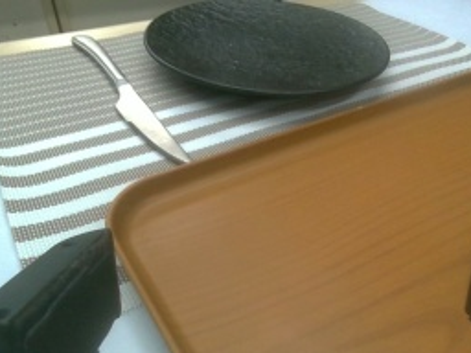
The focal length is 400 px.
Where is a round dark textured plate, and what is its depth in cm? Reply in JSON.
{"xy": [271, 48], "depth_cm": 35.4}
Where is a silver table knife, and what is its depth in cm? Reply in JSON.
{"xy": [133, 107], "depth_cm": 29.0}
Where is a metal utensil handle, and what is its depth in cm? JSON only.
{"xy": [83, 41], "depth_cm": 35.7}
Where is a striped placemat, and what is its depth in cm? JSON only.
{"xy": [68, 151], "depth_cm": 24.7}
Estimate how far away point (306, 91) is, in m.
0.289
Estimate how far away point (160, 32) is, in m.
0.342
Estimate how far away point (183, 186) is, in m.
0.222
